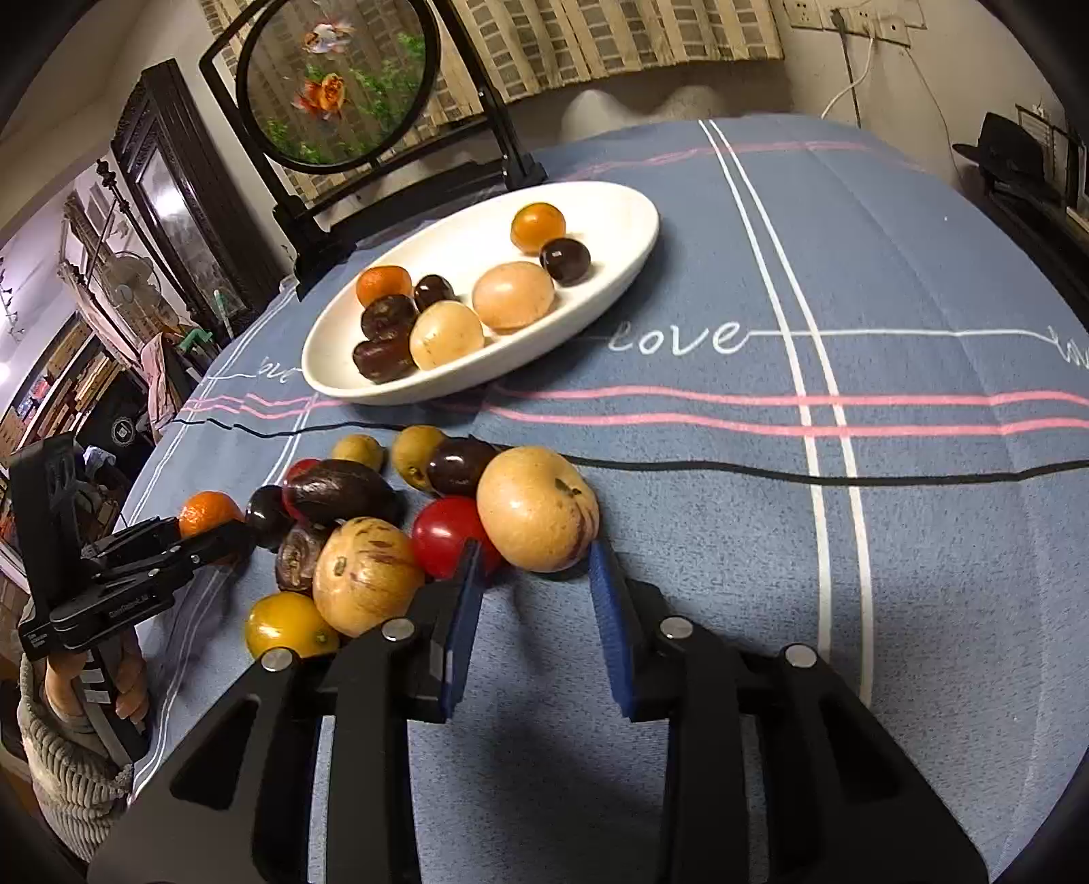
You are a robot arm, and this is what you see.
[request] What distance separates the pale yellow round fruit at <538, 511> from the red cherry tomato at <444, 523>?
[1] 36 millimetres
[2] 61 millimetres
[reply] [1] 36 millimetres
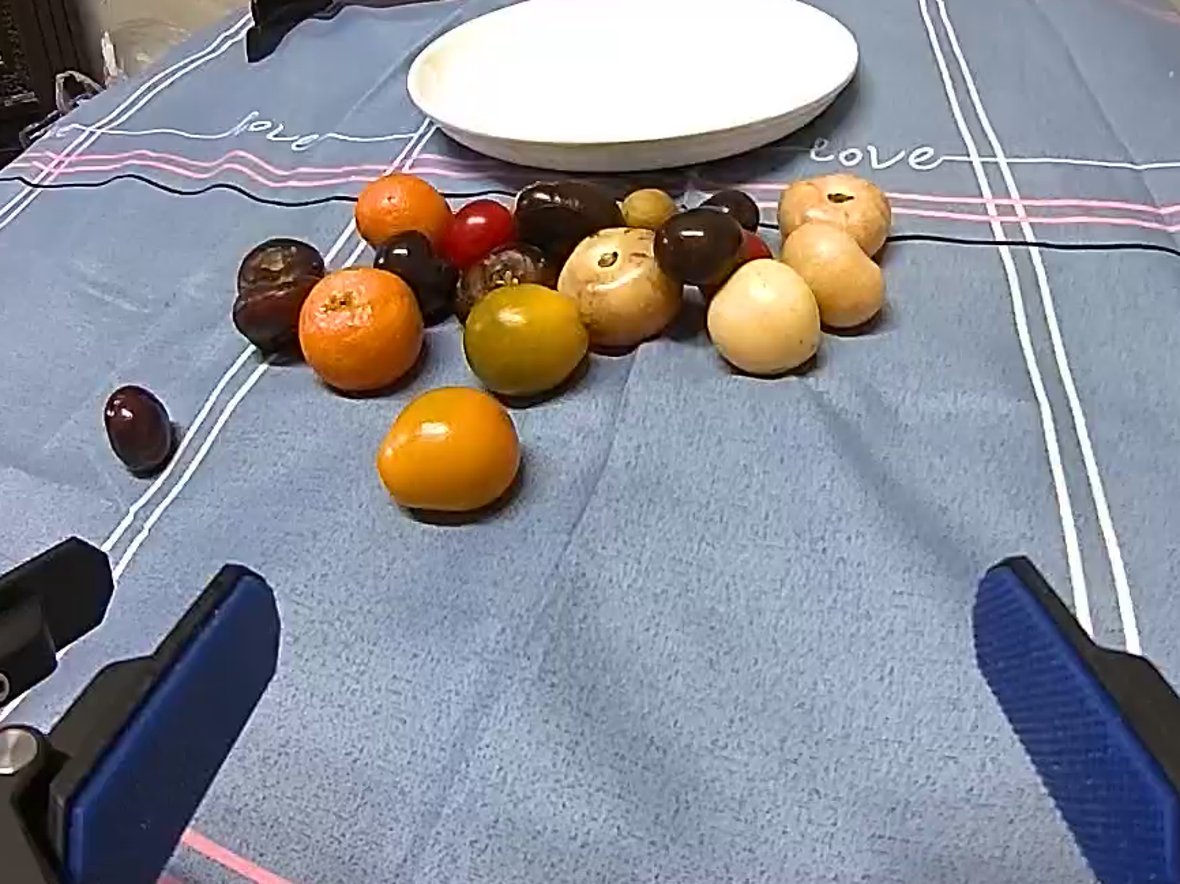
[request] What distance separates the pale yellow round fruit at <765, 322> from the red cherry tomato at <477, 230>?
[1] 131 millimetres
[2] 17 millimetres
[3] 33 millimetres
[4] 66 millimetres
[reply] [1] 131 millimetres
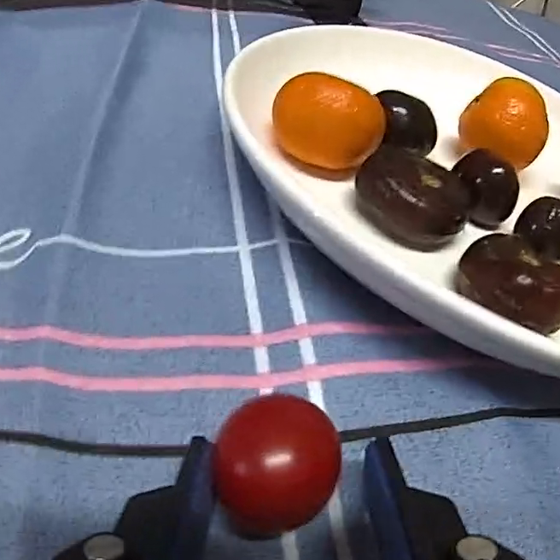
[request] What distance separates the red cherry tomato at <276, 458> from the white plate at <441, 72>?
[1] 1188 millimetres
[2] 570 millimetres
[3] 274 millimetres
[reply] [3] 274 millimetres
